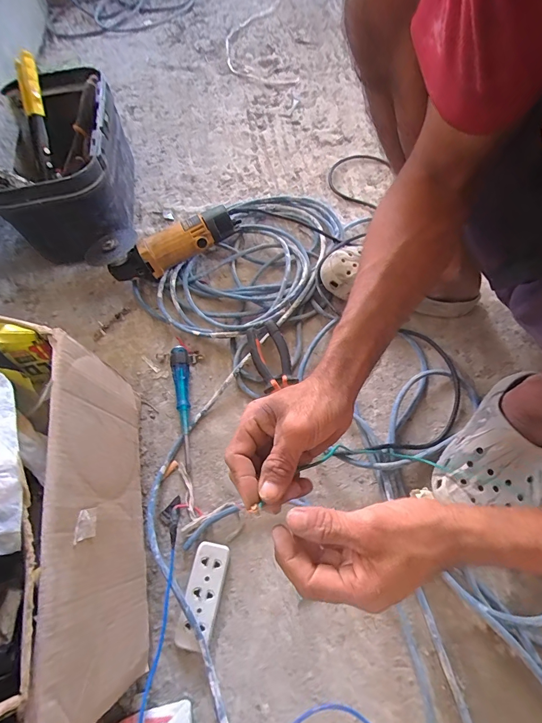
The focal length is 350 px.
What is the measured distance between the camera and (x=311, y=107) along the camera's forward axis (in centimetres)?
85.6

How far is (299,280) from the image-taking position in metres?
0.61

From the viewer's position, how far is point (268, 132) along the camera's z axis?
826 mm

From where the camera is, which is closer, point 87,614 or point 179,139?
point 87,614

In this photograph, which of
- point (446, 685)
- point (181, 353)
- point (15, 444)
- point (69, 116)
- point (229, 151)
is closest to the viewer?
point (15, 444)

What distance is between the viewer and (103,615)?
33.2 centimetres

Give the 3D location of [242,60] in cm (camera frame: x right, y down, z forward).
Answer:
(-7.6, -80.6, 93.6)

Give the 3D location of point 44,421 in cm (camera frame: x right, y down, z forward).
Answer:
(-25.6, 6.8, 39.6)

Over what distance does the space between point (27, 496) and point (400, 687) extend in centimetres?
43.5

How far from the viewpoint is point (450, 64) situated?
24.6 cm

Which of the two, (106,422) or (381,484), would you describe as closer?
(106,422)

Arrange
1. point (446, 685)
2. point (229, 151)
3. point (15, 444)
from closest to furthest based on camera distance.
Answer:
point (15, 444) < point (446, 685) < point (229, 151)

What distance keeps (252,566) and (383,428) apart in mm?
260

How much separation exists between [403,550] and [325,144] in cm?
83.6

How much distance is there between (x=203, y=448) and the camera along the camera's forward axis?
0.52 metres

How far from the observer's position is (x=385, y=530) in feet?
0.78

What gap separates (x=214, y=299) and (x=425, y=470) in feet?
1.45

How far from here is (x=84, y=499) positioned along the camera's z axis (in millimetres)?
338

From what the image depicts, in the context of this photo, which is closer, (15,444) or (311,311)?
(15,444)

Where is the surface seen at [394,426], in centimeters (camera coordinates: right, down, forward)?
(17.8, 9.3, 50.3)

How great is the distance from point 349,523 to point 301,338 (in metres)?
0.37

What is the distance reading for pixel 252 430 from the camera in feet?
0.94

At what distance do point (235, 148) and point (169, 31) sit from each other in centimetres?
55.9
